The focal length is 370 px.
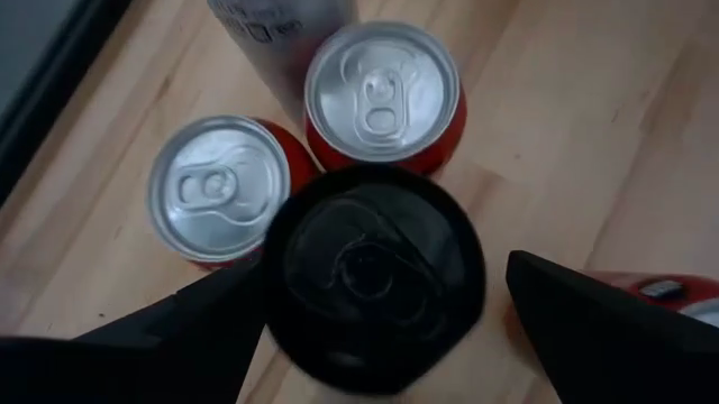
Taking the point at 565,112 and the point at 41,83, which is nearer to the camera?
the point at 565,112

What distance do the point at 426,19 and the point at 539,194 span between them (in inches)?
5.76

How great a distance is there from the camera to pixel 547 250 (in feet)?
0.748

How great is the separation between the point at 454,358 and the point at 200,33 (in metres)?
0.293

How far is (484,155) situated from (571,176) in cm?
5.6

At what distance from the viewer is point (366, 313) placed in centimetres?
8.4

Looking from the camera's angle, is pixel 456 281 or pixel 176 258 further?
pixel 176 258

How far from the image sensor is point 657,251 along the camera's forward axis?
22.2 cm

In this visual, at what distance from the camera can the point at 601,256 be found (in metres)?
0.225

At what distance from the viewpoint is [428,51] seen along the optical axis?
127 mm

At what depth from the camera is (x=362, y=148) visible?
12.3 centimetres

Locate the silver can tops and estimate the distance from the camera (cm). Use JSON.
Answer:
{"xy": [382, 91], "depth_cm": 12.4}

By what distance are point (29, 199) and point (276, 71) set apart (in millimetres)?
244

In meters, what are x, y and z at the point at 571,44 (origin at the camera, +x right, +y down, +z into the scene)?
(0.144, -0.111, 0.247)

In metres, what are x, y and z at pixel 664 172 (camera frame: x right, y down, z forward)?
(0.193, -0.021, 0.229)

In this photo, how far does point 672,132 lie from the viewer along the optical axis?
0.233 metres

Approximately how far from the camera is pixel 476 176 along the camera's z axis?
239mm

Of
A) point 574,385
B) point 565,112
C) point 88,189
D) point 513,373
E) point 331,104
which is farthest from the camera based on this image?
point 88,189
